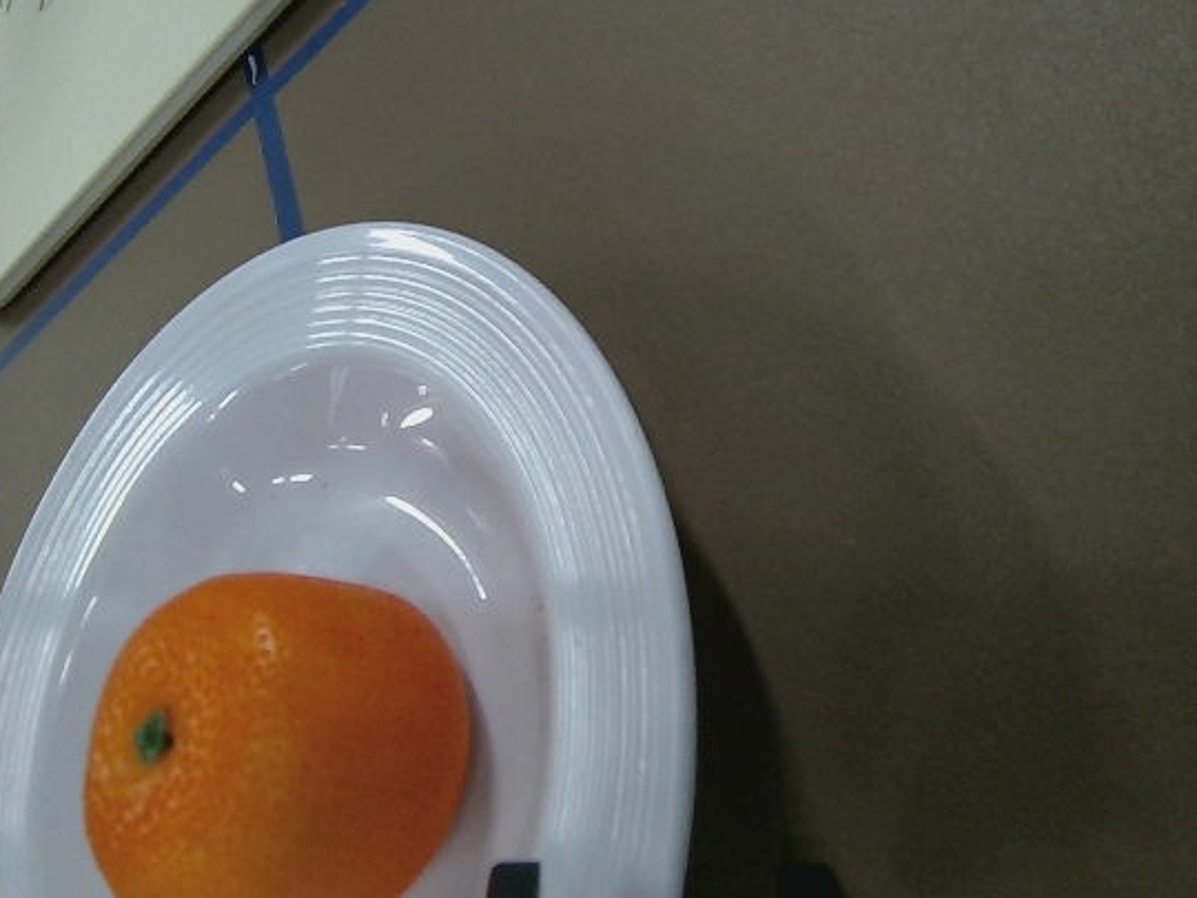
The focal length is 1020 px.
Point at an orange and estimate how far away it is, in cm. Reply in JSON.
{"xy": [278, 752], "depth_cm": 17.0}
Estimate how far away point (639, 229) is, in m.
0.238
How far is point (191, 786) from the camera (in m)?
0.168
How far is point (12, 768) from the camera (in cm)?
25.5
